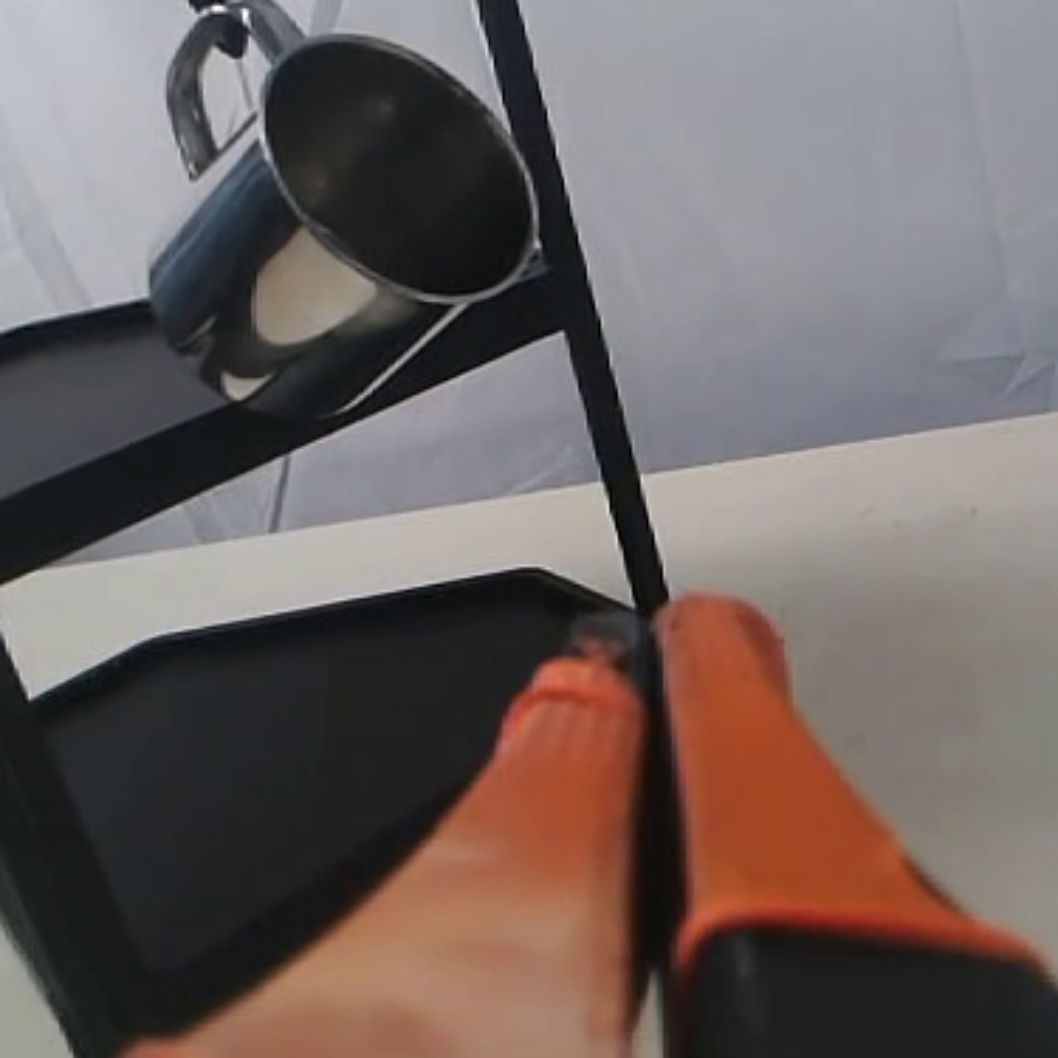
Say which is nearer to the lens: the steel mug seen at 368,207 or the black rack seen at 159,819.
the steel mug

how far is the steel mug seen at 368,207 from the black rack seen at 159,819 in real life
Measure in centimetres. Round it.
30 cm

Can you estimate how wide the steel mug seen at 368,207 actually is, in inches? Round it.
4 in

